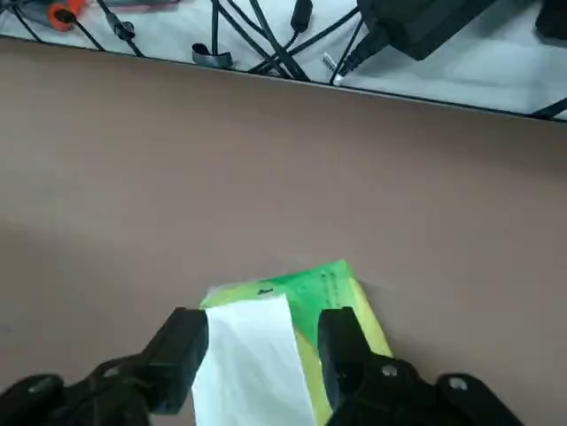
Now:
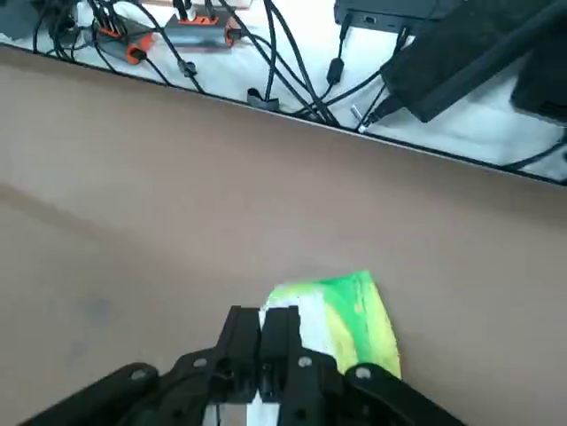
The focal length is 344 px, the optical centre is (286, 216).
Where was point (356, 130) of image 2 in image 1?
[330, 82]
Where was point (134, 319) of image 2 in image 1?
[31, 347]
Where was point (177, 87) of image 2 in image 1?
[111, 52]
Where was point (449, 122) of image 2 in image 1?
[454, 64]
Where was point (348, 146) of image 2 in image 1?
[320, 103]
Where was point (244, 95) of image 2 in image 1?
[190, 53]
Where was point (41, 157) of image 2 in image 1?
out of view
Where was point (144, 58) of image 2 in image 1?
[74, 21]
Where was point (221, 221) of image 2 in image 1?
[154, 208]
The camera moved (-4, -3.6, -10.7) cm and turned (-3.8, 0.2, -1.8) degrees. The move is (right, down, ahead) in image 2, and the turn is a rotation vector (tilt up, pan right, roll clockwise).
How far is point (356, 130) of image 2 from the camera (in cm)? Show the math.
In image 1: (330, 82)
Lens distortion: small
Corrected for the turn = (330, 82) rotated by (3.8, -0.2, 1.8) degrees = (335, 57)
Disparity in y = 57 - 130 = -73 px
Pixels from centre = 57 - 216 = -159 px
Depth = (focal length · move down - pixels from centre · move ahead) / disparity = (344 · (-3.6) - (-159) · (-10.7)) / (-73) = (-1238.4 - 1701.3) / (-73) = -2939.7 / (-73) = 40.3 cm
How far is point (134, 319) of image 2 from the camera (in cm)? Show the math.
In image 1: (31, 347)
Lens distortion: small
Corrected for the turn = (31, 347) rotated by (3.8, -0.2, 1.8) degrees = (31, 314)
Disparity in x = 31 - 134 = -103 px
Pixels from centre = 31 - 286 = -255 px
Depth = (focal length · move right - pixels from centre · move ahead) / disparity = (344 · (-4) - (-255) · (-10.7)) / (-103) = (-1376 - 2728.5) / (-103) = -4104.5 / (-103) = 39.8 cm
